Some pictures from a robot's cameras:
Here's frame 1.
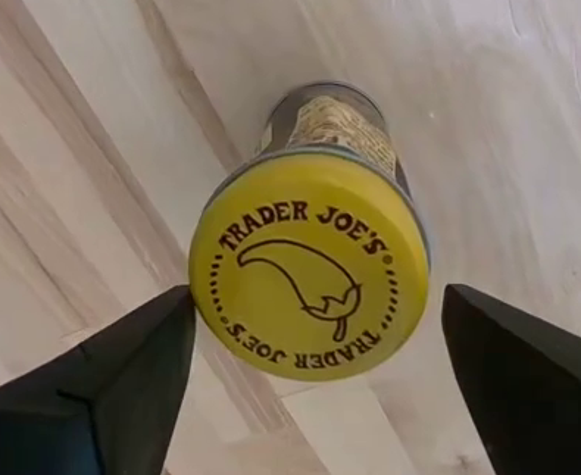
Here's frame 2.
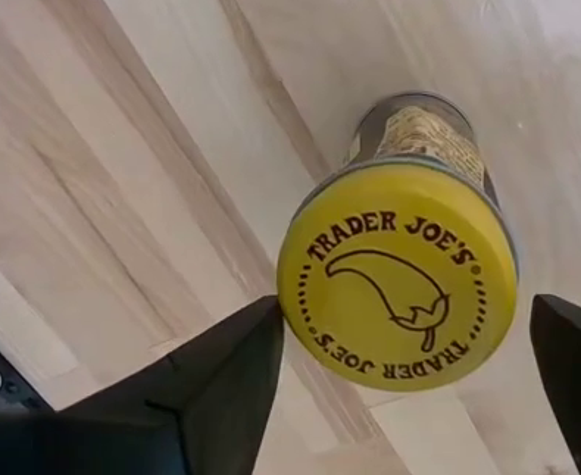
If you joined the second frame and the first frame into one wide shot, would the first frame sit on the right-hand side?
yes
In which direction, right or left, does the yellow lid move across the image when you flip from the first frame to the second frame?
right
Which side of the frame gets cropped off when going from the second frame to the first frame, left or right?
left
